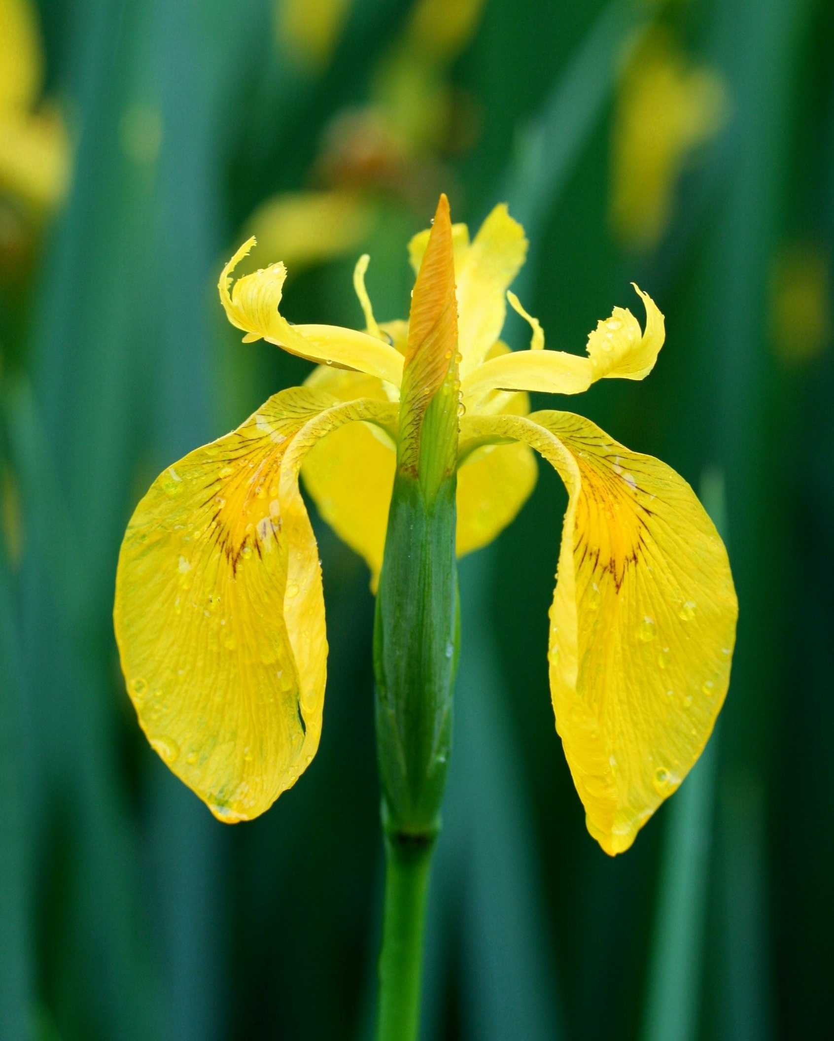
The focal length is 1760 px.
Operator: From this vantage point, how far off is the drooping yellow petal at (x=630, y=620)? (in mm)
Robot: 227 mm
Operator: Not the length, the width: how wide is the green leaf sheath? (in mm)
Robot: 11 mm
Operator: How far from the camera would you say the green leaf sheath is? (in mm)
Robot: 227 mm
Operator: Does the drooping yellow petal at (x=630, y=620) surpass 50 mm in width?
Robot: no
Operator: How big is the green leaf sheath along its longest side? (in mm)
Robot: 45 mm
